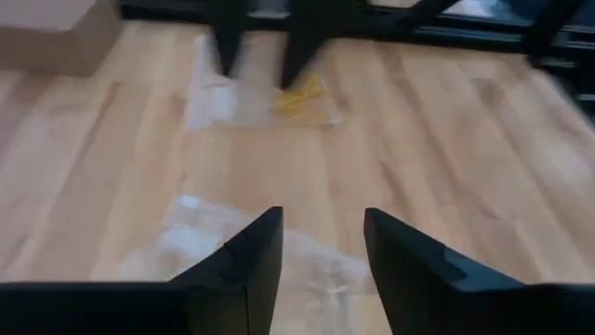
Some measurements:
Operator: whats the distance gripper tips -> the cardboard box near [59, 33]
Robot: 32.6 cm away.
